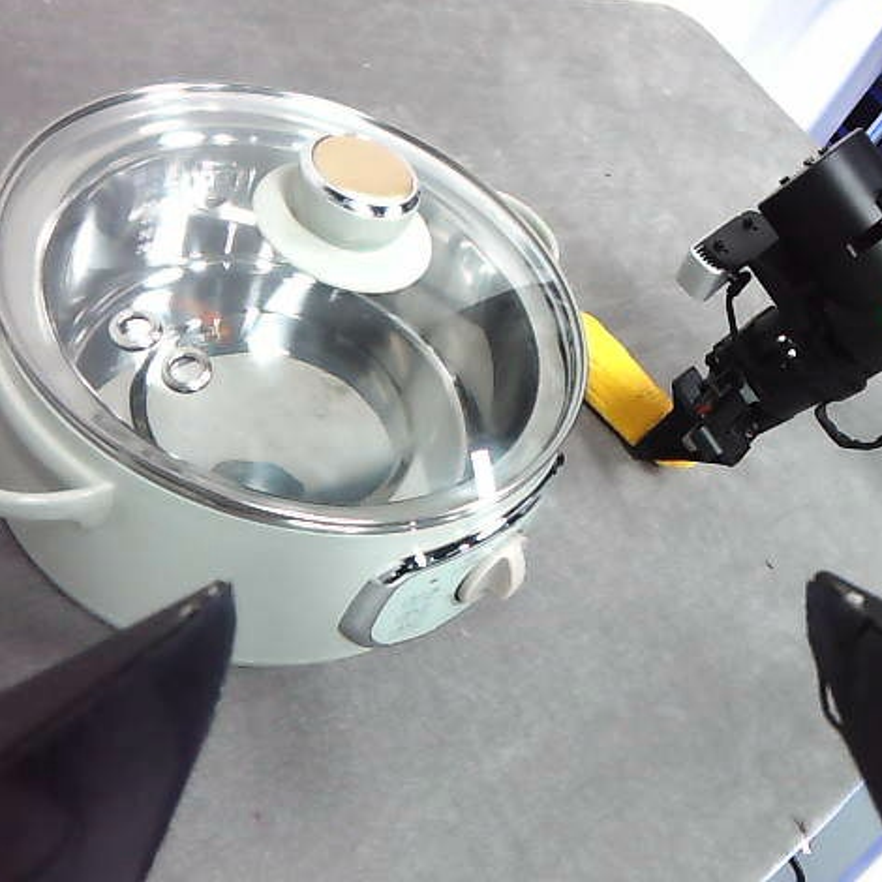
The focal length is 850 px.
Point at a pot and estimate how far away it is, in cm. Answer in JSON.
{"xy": [136, 545], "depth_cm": 29.8}
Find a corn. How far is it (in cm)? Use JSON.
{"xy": [616, 378], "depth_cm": 55.6}
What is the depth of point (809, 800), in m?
0.46
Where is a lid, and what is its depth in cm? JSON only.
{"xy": [286, 299], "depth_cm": 45.1}
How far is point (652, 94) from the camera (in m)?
0.92
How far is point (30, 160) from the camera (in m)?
0.33
